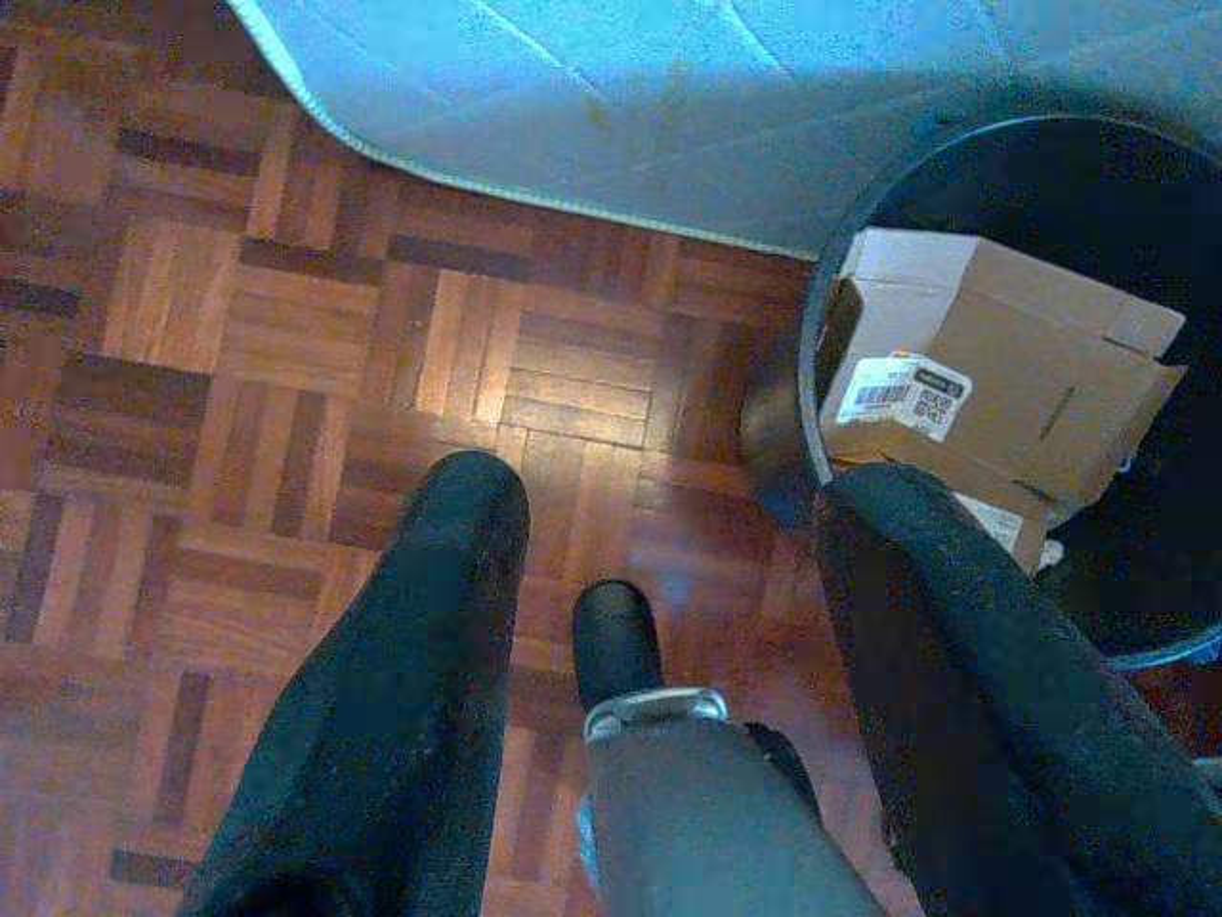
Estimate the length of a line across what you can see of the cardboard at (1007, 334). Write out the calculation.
True span ≈ 14.0 cm
Endpoints: (968, 460), (1032, 258)
Span in pixels = √((1032 - 968)² + (460 - 258)²) = 212 px
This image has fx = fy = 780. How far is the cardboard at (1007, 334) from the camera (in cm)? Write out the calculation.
Depth = focal length × true span / span in pixels = 780 × 14.0 / 212 = 51.5 cm
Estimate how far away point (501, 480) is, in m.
0.10
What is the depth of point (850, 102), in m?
0.44
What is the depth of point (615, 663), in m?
0.58
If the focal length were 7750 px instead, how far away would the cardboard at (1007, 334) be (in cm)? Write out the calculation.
Depth = focal length × true span / span in pixels = 7750 × 14.0 / 212 = 511.8 cm
